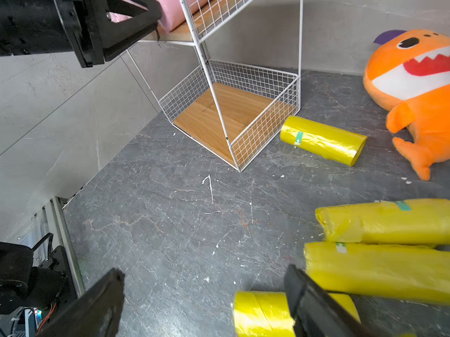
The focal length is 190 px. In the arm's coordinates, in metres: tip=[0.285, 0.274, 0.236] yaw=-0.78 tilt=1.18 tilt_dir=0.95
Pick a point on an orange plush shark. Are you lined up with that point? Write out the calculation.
Orange plush shark: at (427, 96)
Spot straight below the gripper: (260, 312)
Gap right in the picture ~ 0.281 m
Gap up in the picture ~ 0.233 m
Picture right, in the arm's axes = (cos(yaw), sin(yaw)) = (cos(-0.78), sin(-0.78)) = (0.711, -0.703)
Picture up, in the arm's axes = (-sin(yaw), cos(yaw)) = (0.703, 0.711)
Move = gap right * picture right + gap up * picture up = 0.281 * (0.711, -0.703) + 0.233 * (0.703, 0.711) = (0.364, -0.032) m
New position = tip + move = (0.285, 0.274) + (0.364, -0.032) = (0.649, 0.242) m
Length of the move = sqrt(0.364**2 + (-0.032)**2) = 0.365 m
Lined up (within 0.02 m)? 0.365 >= 0.02, so no
